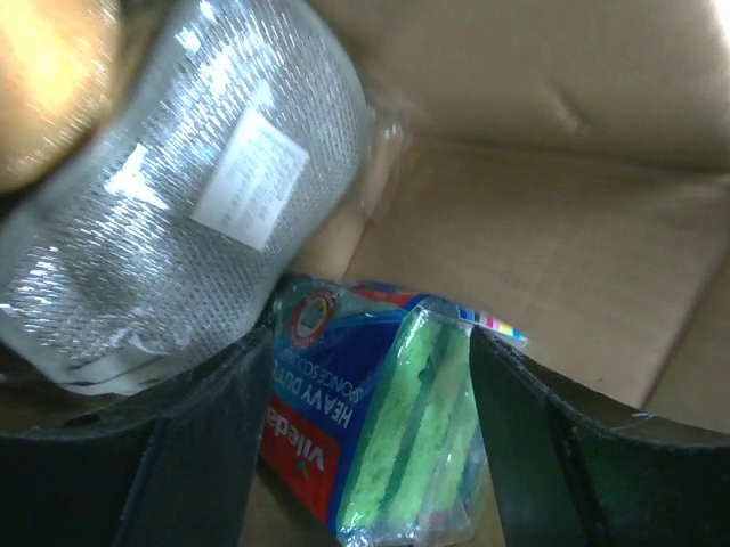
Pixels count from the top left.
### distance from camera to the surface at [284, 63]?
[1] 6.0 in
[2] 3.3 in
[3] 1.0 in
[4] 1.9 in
1

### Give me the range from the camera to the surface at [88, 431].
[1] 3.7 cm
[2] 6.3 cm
2

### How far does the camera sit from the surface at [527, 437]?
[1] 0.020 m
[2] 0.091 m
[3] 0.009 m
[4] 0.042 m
2

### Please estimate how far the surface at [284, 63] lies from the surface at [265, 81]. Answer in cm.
1.0 cm

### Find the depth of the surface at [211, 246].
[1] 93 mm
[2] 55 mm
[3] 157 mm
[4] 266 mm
3

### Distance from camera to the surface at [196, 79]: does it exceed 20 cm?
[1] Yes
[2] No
2

